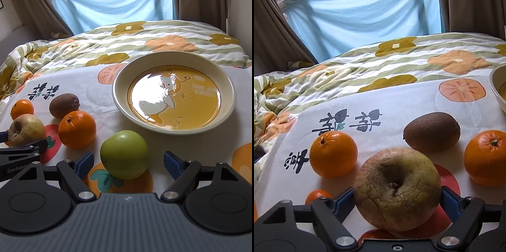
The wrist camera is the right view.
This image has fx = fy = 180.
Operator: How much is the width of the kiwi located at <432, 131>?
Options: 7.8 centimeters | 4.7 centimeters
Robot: 4.7 centimeters
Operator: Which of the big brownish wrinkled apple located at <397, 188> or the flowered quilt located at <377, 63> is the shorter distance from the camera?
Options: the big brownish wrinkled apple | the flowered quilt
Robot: the big brownish wrinkled apple
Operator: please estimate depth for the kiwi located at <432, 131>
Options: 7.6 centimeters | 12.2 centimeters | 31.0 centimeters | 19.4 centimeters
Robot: 19.4 centimeters
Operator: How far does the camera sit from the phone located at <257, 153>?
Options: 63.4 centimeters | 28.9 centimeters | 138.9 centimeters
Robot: 63.4 centimeters
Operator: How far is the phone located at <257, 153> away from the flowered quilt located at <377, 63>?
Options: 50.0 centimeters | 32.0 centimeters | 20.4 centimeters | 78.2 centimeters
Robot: 78.2 centimeters
